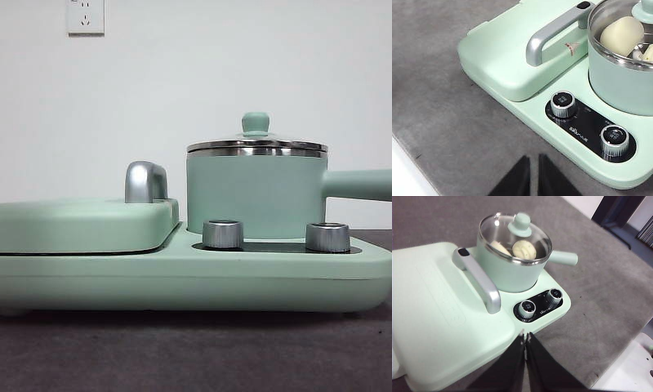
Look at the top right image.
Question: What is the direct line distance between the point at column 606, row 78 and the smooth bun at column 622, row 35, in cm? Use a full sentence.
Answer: The vector from the point at column 606, row 78 to the smooth bun at column 622, row 35 has a length of 6.6 cm.

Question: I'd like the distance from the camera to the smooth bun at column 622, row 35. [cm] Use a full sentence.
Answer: In this image, the depth of the smooth bun at column 622, row 35 is roughly 41.0 cm.

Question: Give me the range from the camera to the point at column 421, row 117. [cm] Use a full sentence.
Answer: The range from the camera to the point at column 421, row 117 is 53.7 cm.

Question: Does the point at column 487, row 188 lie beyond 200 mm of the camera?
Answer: yes

